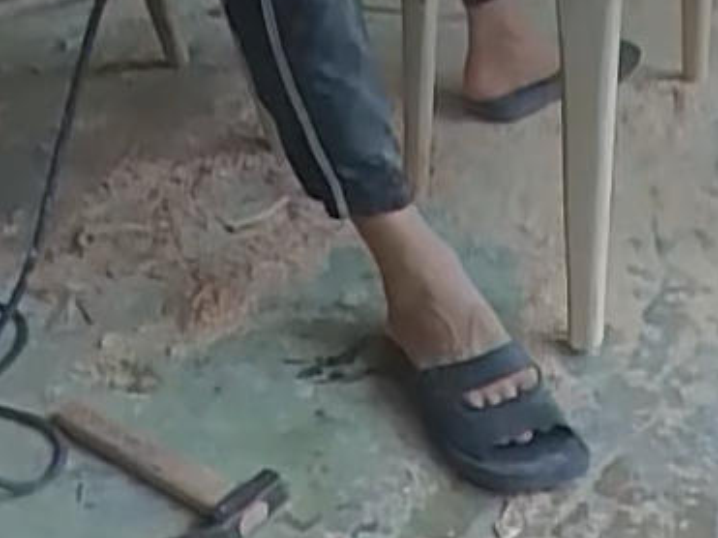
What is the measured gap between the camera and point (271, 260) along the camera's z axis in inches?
57.19

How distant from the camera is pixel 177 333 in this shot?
1346 millimetres

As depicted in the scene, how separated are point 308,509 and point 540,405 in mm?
228

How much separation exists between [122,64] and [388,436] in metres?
1.143

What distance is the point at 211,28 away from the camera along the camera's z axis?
2.062 m

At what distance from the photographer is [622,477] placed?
3.516ft

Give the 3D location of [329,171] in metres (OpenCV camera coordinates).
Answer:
(-0.028, -0.093, 1.185)

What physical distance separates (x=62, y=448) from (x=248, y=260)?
0.353 meters

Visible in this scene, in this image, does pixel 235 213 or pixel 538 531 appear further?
pixel 235 213

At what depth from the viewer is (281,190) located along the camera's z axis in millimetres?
1604

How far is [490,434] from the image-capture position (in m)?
1.090

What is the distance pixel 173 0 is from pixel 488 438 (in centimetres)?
123.7

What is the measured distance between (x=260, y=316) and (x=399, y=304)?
0.680ft

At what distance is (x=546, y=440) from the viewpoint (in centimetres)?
107.9

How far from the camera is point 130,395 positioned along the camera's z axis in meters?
1.284

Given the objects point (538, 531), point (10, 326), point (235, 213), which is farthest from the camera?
point (235, 213)

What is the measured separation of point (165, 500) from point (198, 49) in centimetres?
116.4

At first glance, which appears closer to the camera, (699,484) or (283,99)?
(699,484)

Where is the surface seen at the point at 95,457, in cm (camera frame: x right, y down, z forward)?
(-24.7, 17.8, 117.2)

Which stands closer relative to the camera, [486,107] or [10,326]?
[10,326]

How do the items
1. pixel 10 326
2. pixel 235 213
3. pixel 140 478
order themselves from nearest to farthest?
pixel 140 478 < pixel 10 326 < pixel 235 213

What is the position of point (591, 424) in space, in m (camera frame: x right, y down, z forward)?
(0.213, 0.143, 1.118)

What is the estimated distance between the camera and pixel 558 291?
1265mm
